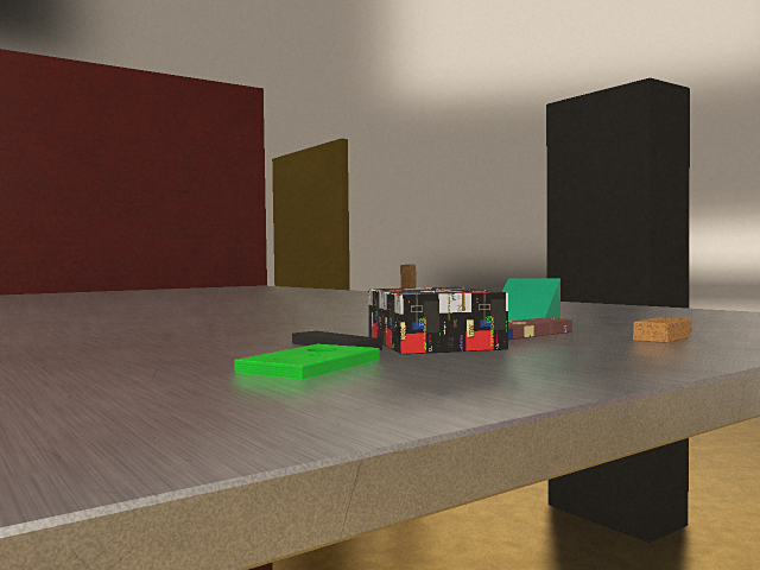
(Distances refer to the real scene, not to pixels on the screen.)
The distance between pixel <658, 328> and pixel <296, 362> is 11.7 inches.
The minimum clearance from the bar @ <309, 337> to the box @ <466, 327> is 0.3 inches.
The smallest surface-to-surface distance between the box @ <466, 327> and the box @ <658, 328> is 4.5 inches.
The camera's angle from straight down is 88 degrees.
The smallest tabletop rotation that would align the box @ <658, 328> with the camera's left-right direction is 46 degrees.
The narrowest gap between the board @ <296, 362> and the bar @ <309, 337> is 0.8 inches.
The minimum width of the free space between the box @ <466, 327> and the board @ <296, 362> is 1.1 inches.
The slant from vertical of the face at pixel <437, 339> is 0 degrees.
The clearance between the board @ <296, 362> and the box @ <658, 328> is 8.7 inches.
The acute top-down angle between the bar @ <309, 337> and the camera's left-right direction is 49 degrees.
